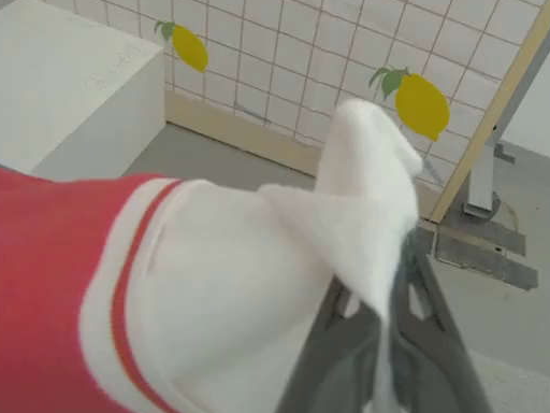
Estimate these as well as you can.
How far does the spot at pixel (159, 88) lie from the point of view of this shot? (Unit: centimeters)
85.3 cm, roughly.
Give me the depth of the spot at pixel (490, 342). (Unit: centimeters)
Estimated at 72.6 cm.
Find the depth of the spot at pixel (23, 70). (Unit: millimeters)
The camera is 732 mm from the spot at pixel (23, 70).
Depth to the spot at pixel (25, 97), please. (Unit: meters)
It's about 0.699 m away.
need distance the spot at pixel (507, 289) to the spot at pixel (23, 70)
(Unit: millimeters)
My estimate is 754 mm.
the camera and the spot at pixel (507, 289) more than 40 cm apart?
Yes.
